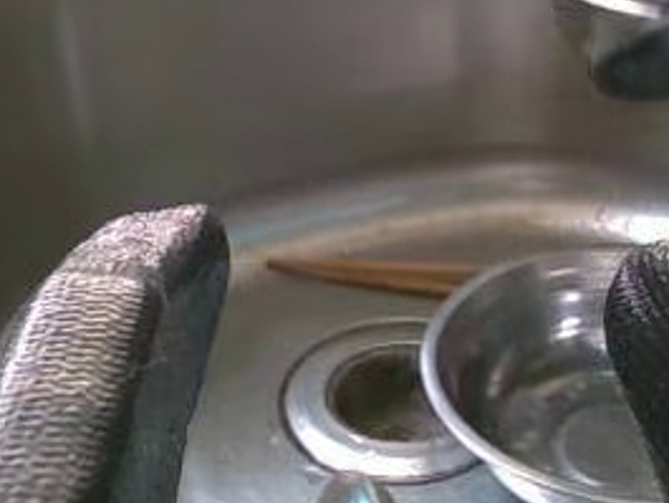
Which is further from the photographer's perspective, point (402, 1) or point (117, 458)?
point (402, 1)

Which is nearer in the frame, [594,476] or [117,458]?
[117,458]

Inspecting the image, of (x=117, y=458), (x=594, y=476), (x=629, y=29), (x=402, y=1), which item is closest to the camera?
(x=117, y=458)

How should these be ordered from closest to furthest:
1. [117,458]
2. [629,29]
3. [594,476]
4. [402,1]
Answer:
[117,458] < [629,29] < [594,476] < [402,1]

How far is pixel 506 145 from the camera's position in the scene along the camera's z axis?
56.0cm

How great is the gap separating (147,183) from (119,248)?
0.436 metres

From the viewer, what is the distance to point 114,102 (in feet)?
1.593

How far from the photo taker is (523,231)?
546 mm

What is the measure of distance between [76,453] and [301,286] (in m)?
0.467

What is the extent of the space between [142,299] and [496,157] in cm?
49.9

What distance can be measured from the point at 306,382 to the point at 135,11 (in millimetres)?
189

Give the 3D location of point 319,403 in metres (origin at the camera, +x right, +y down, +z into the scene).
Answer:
(-0.007, 0.065, 0.459)

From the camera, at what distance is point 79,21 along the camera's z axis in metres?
0.461

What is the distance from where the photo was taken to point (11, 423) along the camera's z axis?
0.065 m

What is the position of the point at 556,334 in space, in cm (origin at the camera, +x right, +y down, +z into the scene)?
(9.8, 3.6, 46.1)

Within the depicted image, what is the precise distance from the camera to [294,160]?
0.545m

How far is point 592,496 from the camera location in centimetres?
35.8

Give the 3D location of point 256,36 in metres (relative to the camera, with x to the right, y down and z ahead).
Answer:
(-0.040, -0.107, 0.505)

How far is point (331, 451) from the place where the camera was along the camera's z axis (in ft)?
1.425

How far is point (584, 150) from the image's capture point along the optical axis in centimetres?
54.5

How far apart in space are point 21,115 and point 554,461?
27.0 centimetres
